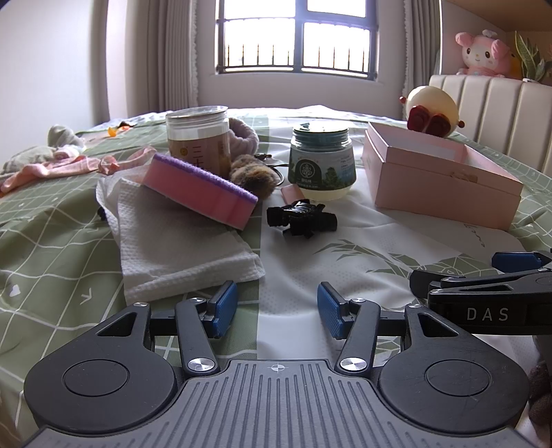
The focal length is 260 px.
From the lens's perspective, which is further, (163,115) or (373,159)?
(163,115)

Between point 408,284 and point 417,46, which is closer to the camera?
point 408,284

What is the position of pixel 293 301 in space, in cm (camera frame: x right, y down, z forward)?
(1.0, 4.6, 15.5)

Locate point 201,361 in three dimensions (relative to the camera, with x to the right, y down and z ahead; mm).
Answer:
(-21, 37, 62)

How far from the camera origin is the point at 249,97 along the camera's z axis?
1.990 metres

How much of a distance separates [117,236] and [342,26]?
2411 millimetres

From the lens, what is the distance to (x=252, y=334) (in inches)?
5.15

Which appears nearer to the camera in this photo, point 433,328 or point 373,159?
point 433,328

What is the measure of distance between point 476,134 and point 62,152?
1368 millimetres

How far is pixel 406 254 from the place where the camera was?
19.5 cm

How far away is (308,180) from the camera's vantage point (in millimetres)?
282

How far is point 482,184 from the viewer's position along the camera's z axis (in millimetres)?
218

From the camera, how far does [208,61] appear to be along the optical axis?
1.827 meters

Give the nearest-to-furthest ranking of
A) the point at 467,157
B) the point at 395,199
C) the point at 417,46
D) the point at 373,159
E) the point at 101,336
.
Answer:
the point at 101,336
the point at 395,199
the point at 373,159
the point at 467,157
the point at 417,46

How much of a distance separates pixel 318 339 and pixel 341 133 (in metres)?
0.218

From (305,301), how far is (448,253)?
14.2 centimetres

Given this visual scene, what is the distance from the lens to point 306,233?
21.3 cm

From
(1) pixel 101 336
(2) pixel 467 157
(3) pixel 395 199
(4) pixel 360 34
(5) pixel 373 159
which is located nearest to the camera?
(1) pixel 101 336

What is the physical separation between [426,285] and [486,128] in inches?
38.95

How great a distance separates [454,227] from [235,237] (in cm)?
22.8

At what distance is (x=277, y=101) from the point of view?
6.555 feet

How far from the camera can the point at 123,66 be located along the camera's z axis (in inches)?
52.64

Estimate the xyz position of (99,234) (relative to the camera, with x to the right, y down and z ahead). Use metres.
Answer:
(-0.166, 0.007, 0.200)
